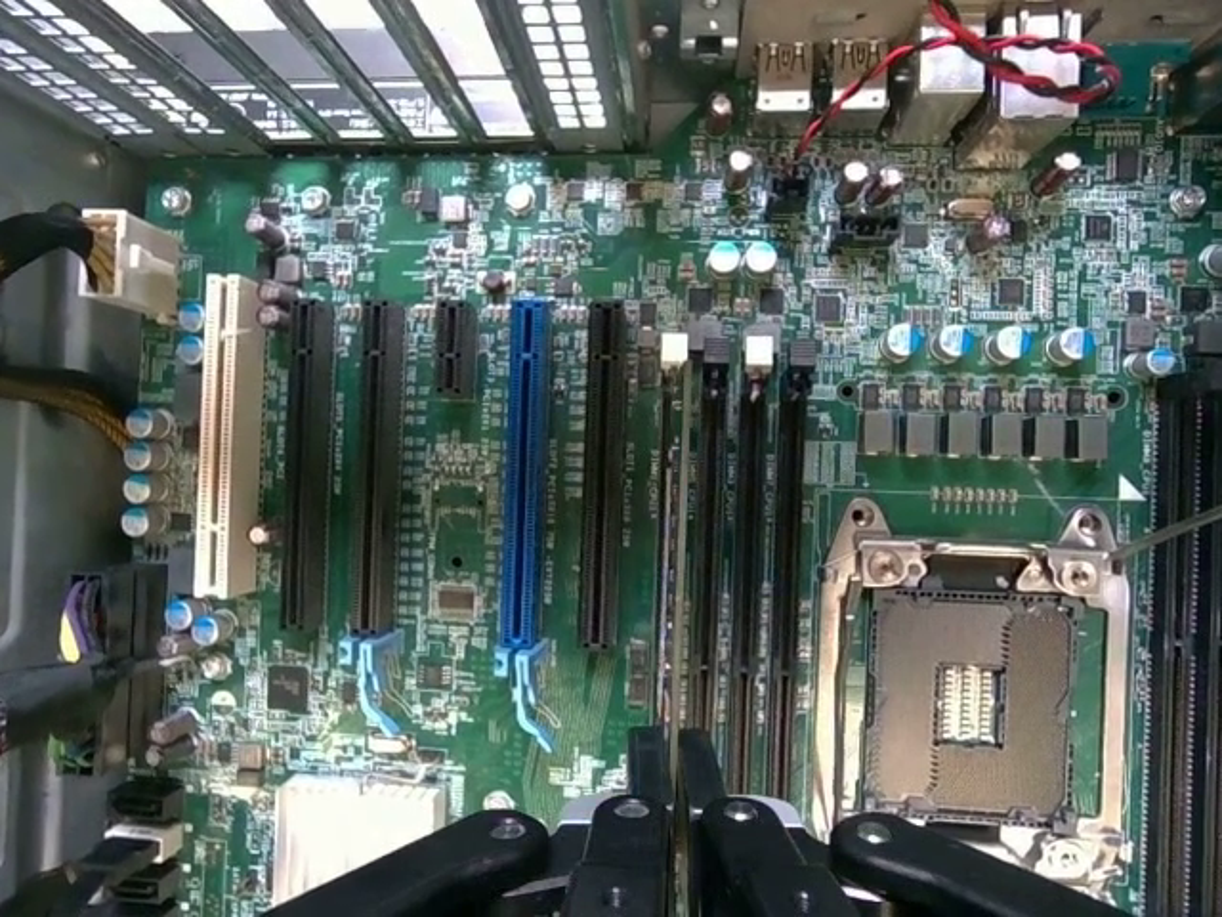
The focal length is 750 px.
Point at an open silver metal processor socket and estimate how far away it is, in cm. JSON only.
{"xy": [972, 667], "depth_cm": 19.2}
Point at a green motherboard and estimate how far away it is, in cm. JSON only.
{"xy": [440, 230], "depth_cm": 20.8}
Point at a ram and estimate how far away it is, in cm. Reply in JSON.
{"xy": [674, 572], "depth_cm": 19.8}
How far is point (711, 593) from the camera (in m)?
0.197
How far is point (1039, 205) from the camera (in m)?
0.192
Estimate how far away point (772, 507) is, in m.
0.197
